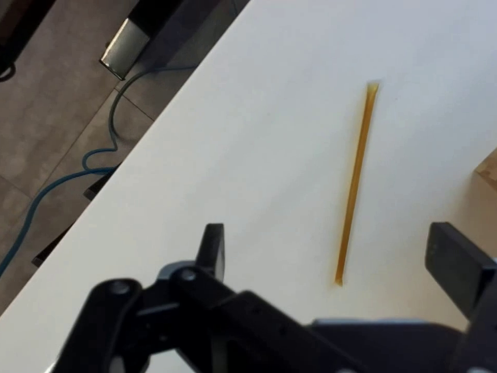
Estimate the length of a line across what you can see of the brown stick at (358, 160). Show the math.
True size ≈ 16.6 cm
Endpoints: (336, 284), (373, 82)
Size in the image = √((373 − 336)² + (284 − 82)²) = 205 px
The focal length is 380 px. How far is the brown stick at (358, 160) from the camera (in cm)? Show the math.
Depth = focal length × true size / size in the image = 380 × 16.6 / 205 = 30.8 cm
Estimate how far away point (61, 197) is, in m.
1.245
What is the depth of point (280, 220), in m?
0.305
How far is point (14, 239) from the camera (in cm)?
129.6
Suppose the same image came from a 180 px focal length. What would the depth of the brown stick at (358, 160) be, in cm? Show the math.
Depth = focal length × true size / size in the image = 180 × 16.6 / 205 = 14.6 cm
